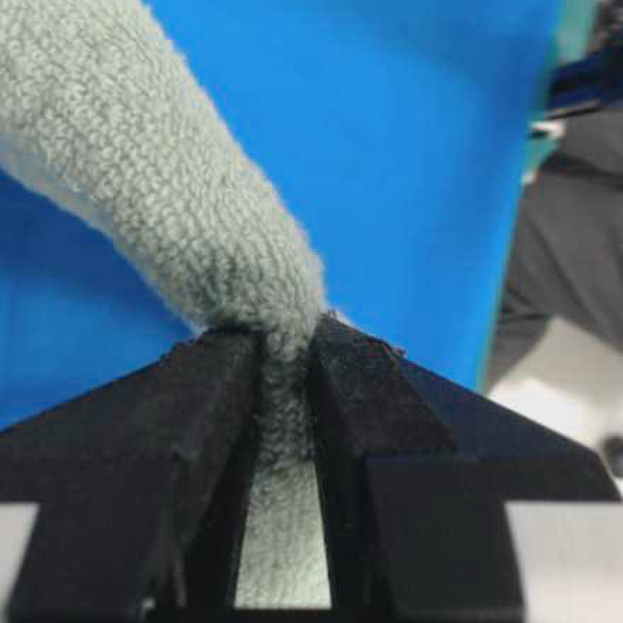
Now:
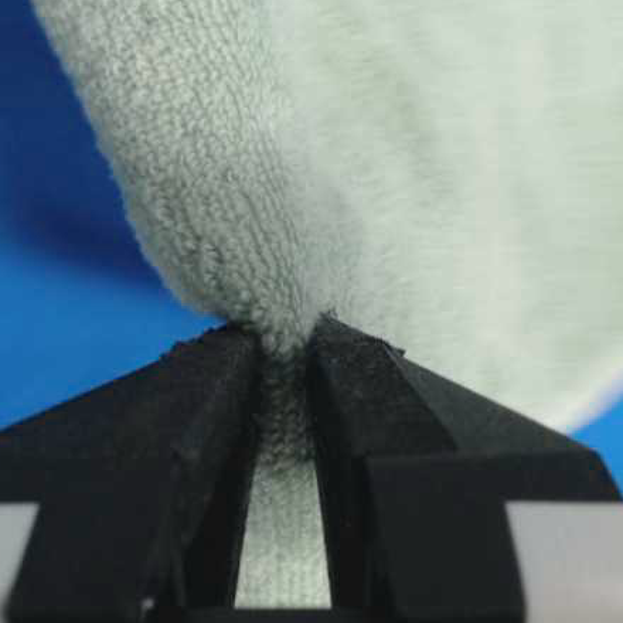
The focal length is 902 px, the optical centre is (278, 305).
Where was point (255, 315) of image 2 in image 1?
moved
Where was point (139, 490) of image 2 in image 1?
on the gripper
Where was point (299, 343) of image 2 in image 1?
moved
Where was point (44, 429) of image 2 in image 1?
on the gripper
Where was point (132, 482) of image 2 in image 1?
on the gripper
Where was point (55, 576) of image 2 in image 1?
on the gripper
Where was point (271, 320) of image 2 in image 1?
moved
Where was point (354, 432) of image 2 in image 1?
on the gripper
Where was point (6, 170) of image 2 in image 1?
out of view
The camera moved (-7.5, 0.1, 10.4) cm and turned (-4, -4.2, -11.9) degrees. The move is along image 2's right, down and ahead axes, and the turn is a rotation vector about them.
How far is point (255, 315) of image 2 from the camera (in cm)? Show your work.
In image 1: it moved, so can't triangulate
Depth: about 14.8 cm
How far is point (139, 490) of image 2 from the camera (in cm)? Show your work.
In image 1: it moves with the camera, so can't triangulate
Depth: about 8.7 cm
